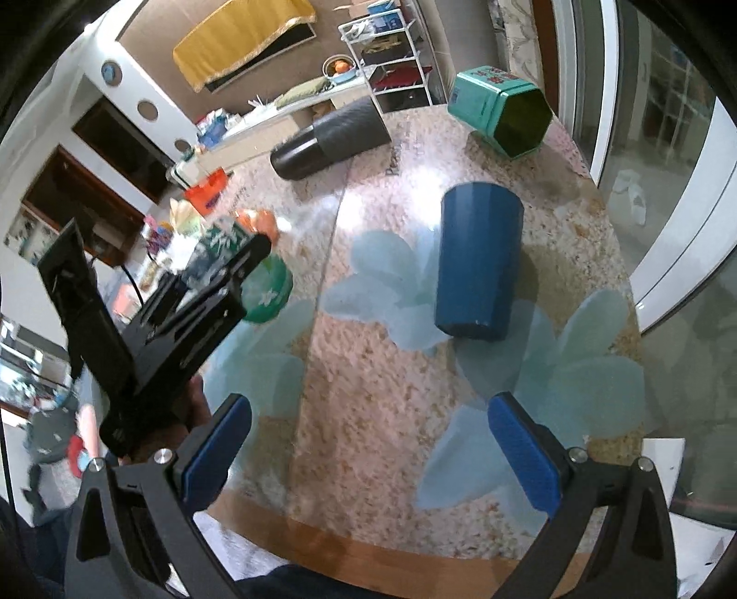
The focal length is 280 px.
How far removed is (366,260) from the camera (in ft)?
0.99

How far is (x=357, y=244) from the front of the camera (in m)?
0.31

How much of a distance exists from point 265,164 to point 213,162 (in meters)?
2.16

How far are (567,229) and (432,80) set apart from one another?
5.009 ft

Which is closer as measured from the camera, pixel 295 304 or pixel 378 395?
pixel 378 395

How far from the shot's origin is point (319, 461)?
23.6 centimetres

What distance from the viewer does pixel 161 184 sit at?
3.13 meters

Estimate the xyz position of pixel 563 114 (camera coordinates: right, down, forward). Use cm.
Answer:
(99.6, -103.1, 92.5)

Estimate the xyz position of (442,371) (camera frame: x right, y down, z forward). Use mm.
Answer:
(60, 48, 230)

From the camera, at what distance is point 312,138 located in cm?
34.0

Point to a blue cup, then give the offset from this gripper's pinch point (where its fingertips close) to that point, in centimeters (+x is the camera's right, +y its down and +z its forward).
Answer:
[477,263], offset (7.4, -7.2, 5.9)

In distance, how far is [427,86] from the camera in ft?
3.74

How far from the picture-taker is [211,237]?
0.18 metres

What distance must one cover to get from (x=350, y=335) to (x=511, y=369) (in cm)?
15.3

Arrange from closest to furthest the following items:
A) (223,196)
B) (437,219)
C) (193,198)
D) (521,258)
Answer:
(521,258) < (437,219) < (223,196) < (193,198)

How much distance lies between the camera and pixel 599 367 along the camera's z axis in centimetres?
17.7

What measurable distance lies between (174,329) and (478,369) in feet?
0.72

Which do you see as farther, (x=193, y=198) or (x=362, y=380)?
(x=193, y=198)

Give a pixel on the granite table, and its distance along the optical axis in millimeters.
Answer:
[369, 369], 254 millimeters
